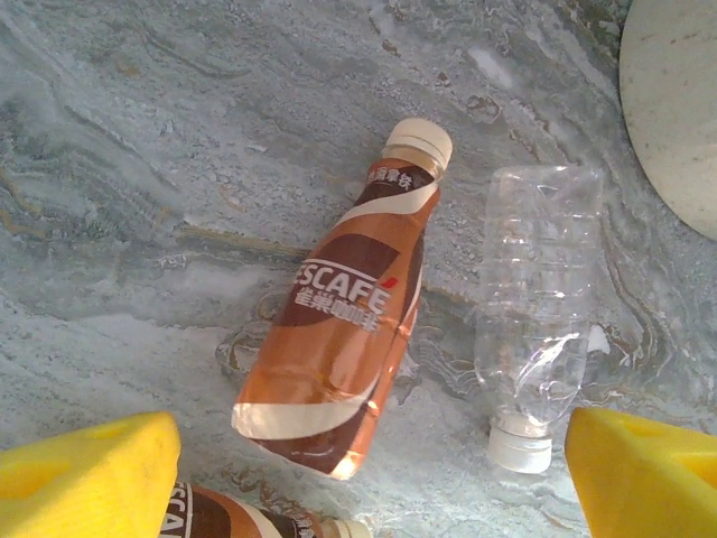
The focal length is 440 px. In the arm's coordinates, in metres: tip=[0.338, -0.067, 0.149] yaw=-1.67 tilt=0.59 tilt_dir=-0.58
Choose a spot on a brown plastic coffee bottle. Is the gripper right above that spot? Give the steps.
Brown plastic coffee bottle: pixel (317, 386)
Where the gripper would land: (311, 376)
Offset right in the picture: about 0.002 m
Offset up in the picture: about -0.003 m
Picture right, in the arm's axes = (cos(yaw), sin(yaw)) = (cos(-1.67), sin(-1.67)) = (-0.099, -0.995)
Picture up, in the arm's axes = (-sin(yaw), cos(yaw)) = (0.995, -0.099)
Move = offset right * picture right + offset up * picture up = 0.002 * (-0.099, -0.995) + (-0.003) * (0.995, -0.099) = (-0.003, -0.002) m
Target = tip + move = (0.338, -0.067) + (-0.003, -0.002) = (0.335, -0.069) m
Distance to move = sqrt((-0.003)^2 + (-0.002)^2) = 0.004 m
Lined up (within 0.02 m)? 0.004 < 0.02, so yes
